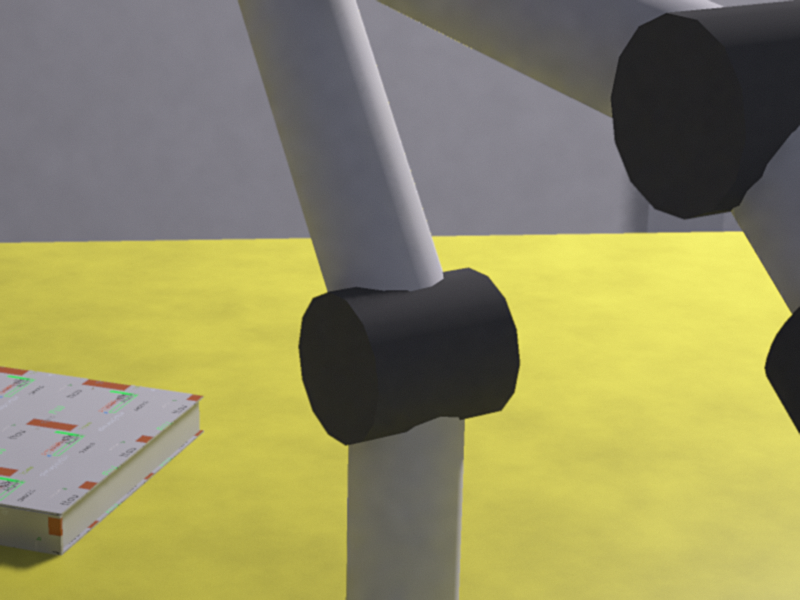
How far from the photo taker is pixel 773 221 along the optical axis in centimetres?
52.6

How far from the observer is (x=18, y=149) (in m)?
3.464

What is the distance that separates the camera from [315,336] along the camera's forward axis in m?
0.724

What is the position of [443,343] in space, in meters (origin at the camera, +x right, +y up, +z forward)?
(0.016, -0.016, 0.704)

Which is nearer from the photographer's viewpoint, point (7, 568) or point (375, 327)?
point (375, 327)

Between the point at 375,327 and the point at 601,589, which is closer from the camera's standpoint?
the point at 375,327

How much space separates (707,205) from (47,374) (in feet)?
1.988

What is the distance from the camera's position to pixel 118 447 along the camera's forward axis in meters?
0.973

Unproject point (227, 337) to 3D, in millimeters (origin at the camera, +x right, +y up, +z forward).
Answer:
(-107, -23, 1196)

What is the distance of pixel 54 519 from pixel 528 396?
12.62 inches

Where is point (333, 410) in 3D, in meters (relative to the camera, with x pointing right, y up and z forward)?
(-0.025, -0.041, 0.721)

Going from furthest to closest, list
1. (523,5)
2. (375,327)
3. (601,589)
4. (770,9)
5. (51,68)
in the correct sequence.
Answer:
1. (51,68)
2. (601,589)
3. (375,327)
4. (523,5)
5. (770,9)

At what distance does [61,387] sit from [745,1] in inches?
94.05

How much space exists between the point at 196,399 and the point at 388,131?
0.341m

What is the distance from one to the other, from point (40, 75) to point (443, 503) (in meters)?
2.803

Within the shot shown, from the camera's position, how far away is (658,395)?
1118 millimetres

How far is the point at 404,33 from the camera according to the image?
3.325m

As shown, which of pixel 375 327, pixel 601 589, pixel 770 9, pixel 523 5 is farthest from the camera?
pixel 601 589

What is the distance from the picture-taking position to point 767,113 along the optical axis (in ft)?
1.711

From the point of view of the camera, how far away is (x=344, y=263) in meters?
0.720

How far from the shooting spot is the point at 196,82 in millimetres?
3391

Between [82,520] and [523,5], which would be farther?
[82,520]

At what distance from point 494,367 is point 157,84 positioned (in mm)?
2751
